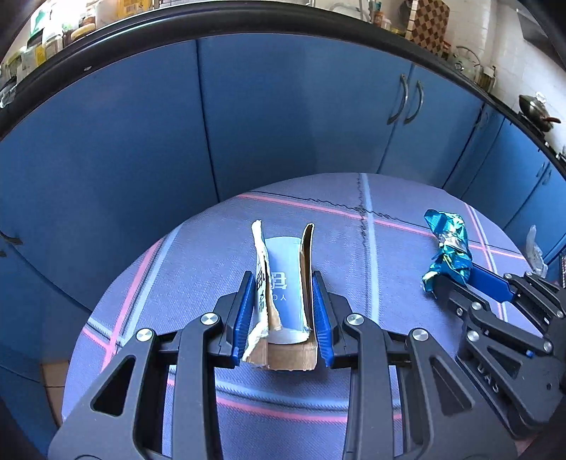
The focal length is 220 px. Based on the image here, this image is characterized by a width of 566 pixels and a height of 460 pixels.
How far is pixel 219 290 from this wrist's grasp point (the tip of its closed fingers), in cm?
4.3

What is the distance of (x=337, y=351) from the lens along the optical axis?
65 millimetres

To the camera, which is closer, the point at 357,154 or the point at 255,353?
the point at 255,353

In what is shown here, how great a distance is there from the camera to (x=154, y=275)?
5.48 inches

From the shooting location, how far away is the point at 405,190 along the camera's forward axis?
0.711ft

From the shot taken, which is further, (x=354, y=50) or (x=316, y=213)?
(x=354, y=50)

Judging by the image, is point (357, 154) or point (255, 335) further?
point (357, 154)

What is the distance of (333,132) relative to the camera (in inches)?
12.41

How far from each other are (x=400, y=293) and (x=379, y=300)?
0.81 inches

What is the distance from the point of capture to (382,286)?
0.15 metres

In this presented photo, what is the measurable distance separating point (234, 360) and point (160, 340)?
0.03m

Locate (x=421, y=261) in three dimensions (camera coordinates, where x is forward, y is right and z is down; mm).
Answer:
(161, 121, 29)

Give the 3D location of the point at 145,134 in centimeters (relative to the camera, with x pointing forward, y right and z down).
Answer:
(18.3, -14.4, -9.8)

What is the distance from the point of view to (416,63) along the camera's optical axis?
0.26 meters

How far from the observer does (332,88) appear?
0.825ft

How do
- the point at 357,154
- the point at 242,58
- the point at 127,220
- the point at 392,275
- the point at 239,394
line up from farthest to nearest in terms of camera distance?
the point at 357,154 > the point at 127,220 > the point at 242,58 > the point at 392,275 > the point at 239,394

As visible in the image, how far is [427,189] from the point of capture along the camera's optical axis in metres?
0.22

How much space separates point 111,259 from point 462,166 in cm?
146.1

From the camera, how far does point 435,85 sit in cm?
32.7

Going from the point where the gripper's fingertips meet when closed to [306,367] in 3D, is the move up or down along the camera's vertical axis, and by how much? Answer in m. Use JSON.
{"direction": "down", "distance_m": 0.027}

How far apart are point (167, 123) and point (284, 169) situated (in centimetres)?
18.7

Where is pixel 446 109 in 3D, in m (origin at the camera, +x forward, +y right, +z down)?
(0.416, 0.464, -0.333)

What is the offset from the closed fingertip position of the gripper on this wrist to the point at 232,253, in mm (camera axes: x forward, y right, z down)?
(26, -36, -16)

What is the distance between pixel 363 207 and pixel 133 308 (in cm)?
21.0

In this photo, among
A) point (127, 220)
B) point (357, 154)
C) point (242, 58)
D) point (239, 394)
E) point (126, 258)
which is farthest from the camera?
point (357, 154)

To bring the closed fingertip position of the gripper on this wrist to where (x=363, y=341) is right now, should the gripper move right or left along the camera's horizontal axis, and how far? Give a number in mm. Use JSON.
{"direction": "right", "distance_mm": 28}

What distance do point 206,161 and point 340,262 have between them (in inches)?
7.81
